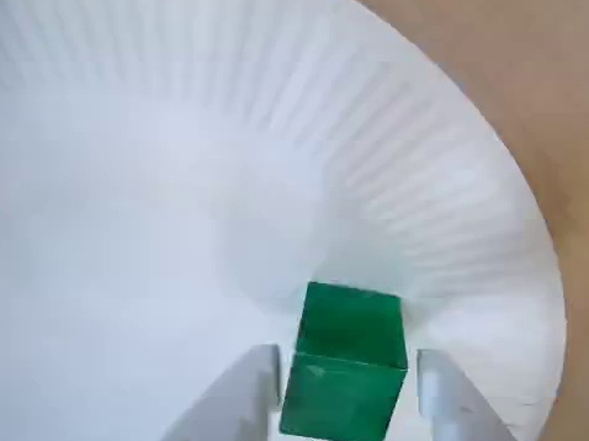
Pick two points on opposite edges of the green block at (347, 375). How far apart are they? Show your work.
True span ≈ 3.7 cm
Edge pixels: (334, 440), (365, 289)
Span in the image = √((365 − 334)² + (440 − 289)²) = 154 px
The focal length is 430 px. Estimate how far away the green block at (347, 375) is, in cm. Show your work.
Depth = focal length × true span ÷ span in the image = 430 × 3.7 ÷ 154 = 10.3 cm
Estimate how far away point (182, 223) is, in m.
0.10
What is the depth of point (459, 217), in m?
0.10
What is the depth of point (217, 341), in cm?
12.1
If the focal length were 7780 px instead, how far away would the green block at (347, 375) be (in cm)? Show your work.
Depth = focal length × true span ÷ span in the image = 7780 × 3.7 ÷ 154 = 186.9 cm
